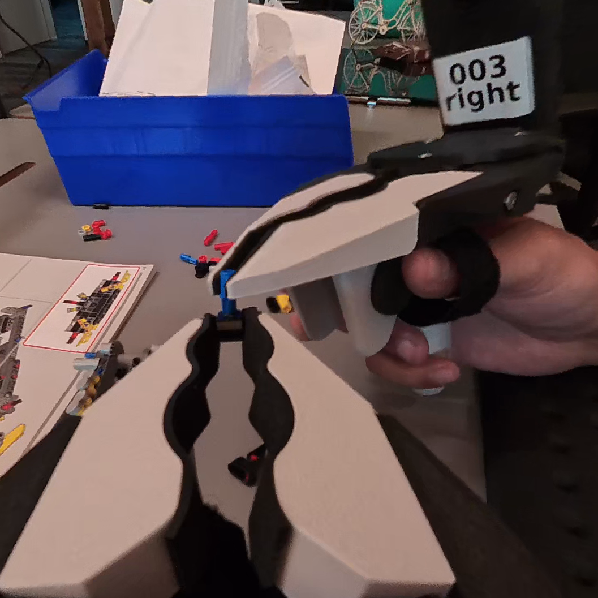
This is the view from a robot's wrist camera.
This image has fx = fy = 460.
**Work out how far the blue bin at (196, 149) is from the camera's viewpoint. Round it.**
44 cm.

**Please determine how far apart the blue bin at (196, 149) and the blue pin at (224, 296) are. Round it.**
33 cm.

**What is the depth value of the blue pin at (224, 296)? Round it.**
14 cm.

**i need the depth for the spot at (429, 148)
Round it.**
22 cm.

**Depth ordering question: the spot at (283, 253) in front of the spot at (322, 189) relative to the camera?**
Yes.

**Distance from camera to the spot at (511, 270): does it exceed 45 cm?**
No.

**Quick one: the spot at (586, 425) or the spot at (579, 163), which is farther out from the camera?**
The spot at (579, 163).

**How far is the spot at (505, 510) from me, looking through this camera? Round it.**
21 cm.

